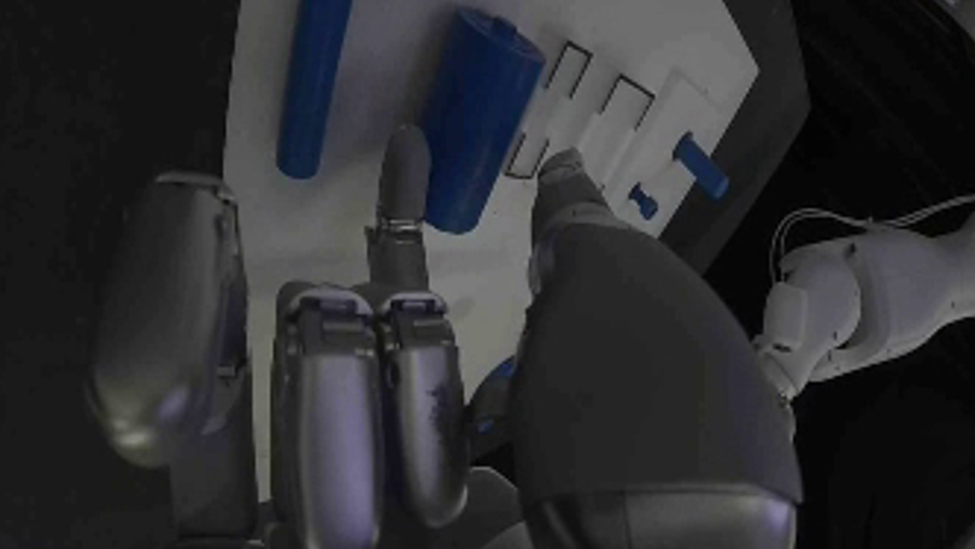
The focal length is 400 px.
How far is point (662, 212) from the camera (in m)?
0.33
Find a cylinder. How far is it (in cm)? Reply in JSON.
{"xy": [488, 77], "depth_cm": 11.6}
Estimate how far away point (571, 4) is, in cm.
15.1
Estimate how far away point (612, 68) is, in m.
0.17
